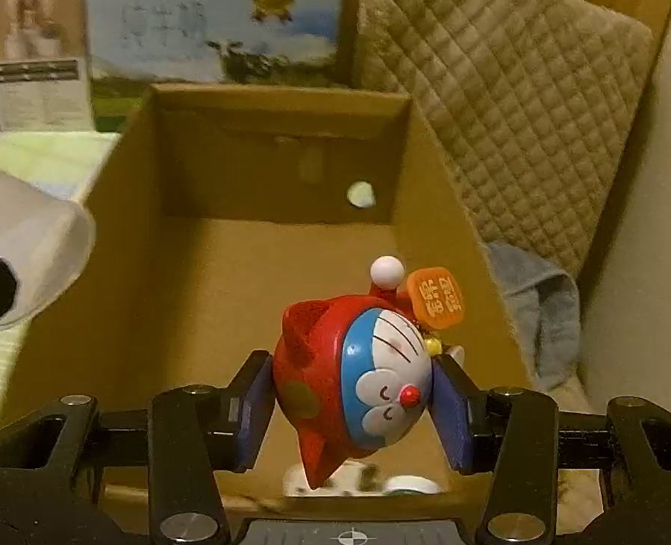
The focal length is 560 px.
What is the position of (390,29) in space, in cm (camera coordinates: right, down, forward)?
(6.6, -29.3, 62.8)

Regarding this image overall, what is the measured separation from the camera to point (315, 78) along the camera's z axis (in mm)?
578

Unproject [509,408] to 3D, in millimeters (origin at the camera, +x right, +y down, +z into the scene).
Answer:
(31, 25, 95)

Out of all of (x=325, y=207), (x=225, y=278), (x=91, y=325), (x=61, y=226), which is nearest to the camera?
(x=61, y=226)

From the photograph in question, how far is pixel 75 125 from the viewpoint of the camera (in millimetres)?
581

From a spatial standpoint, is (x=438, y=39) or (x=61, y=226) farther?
(x=438, y=39)

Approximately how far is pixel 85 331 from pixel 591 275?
2.925 feet

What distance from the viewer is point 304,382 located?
0.413 ft

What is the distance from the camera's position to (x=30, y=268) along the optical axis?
0.138 m

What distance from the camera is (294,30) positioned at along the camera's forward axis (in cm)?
53.8

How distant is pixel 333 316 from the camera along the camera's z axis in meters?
0.130

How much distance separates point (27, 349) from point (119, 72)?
1.408 feet

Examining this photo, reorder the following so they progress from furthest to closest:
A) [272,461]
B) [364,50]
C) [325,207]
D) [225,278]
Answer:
[364,50], [325,207], [225,278], [272,461]

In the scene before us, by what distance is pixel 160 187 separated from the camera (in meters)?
0.447

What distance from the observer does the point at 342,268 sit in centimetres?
45.2

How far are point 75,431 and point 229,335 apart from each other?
1.032 ft

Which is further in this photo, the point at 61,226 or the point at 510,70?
the point at 510,70

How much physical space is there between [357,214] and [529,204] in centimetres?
38.6

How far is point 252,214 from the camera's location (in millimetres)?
480

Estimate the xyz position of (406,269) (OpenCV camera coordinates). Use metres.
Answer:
(0.056, -0.002, 0.442)

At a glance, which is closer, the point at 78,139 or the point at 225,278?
the point at 225,278

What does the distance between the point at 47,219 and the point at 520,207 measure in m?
0.719

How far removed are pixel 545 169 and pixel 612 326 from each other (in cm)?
32.0
